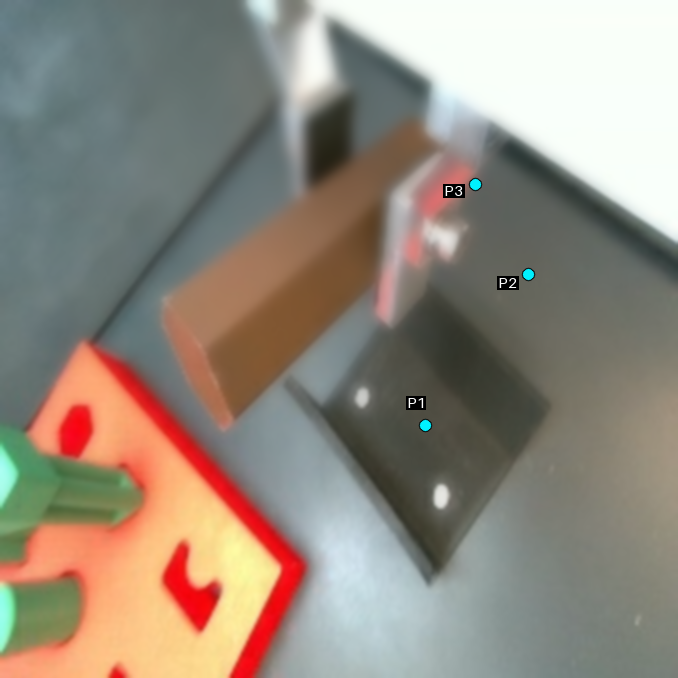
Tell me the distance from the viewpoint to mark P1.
About 29.4cm.
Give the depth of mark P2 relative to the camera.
About 30.7cm.
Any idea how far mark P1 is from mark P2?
About 11.6cm.
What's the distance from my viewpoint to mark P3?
About 33.7cm.
